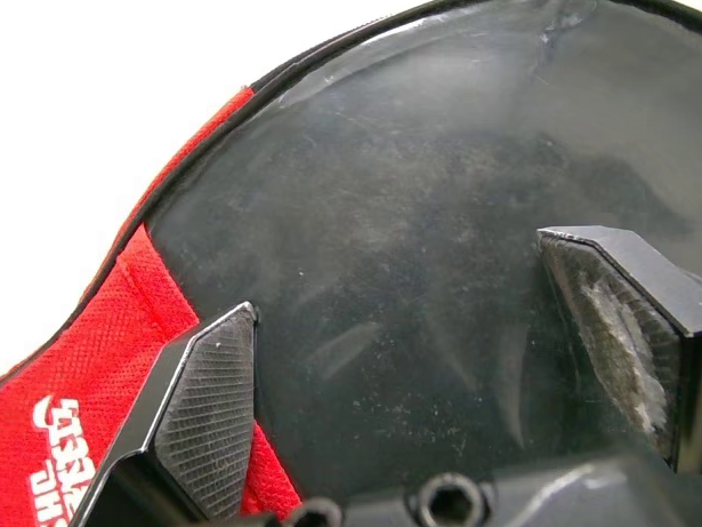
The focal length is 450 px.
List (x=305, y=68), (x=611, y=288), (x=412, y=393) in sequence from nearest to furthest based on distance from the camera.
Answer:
(x=611, y=288)
(x=412, y=393)
(x=305, y=68)

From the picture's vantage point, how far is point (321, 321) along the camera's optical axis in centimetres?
11.0

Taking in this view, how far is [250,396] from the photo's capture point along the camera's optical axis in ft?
0.307

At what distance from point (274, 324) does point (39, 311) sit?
6.9cm

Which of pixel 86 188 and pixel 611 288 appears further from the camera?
pixel 86 188

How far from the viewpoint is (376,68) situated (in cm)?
13.7

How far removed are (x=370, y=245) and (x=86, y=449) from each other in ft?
0.263

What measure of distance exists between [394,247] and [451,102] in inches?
1.90

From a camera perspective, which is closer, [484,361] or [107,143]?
[484,361]

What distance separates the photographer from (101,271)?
0.128 meters

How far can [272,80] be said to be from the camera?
0.134m

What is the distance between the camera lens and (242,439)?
0.086 m

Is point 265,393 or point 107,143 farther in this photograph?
point 107,143

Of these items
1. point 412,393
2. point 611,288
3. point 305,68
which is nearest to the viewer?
point 611,288

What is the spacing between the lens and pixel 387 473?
0.307 feet

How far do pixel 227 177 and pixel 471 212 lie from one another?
0.067 meters

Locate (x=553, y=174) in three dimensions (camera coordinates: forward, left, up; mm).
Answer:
(118, -53, 23)

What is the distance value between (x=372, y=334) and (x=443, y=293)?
0.020 meters

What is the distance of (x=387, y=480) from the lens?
93 mm

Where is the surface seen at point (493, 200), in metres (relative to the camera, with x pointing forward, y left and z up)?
(0.117, -0.037, 0.016)

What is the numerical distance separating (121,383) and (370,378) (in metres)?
0.058

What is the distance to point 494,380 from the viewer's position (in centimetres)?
10.1

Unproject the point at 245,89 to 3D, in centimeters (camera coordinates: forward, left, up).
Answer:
(13.3, 3.1, 5.1)
